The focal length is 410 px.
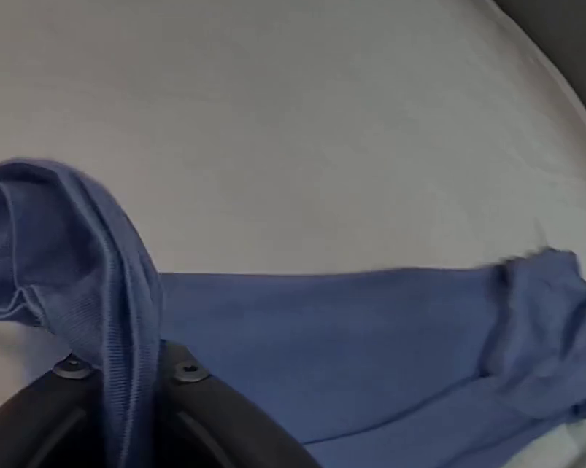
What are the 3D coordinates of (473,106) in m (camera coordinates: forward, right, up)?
(0.594, 0.285, 0.174)

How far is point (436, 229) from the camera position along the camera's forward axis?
1.324 ft

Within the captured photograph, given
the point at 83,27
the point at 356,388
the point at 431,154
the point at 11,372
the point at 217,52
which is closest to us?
the point at 11,372

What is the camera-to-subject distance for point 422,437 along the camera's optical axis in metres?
0.260

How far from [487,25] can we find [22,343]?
1.116 metres

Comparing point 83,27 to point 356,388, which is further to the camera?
point 83,27

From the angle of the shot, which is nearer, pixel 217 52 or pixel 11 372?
pixel 11 372

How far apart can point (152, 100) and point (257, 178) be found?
0.109 m

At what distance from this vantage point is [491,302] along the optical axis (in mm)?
367

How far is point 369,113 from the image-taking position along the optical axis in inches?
17.58

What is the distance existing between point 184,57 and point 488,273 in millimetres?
361

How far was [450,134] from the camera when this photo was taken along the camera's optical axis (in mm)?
511

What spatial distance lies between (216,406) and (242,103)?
321 mm

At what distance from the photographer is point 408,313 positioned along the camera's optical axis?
315 millimetres

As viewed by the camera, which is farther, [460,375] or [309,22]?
[309,22]

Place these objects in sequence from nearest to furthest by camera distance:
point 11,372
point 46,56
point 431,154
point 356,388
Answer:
1. point 11,372
2. point 356,388
3. point 46,56
4. point 431,154

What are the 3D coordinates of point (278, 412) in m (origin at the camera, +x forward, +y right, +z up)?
(0.228, -0.002, -0.100)

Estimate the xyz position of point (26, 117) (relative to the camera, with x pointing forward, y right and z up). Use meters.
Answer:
(0.251, -0.193, 0.084)

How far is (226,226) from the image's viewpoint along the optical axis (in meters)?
0.291

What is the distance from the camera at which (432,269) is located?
0.361 meters

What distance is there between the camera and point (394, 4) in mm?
685

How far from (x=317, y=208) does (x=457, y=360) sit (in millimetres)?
165

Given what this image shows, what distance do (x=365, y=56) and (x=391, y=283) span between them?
0.325 meters
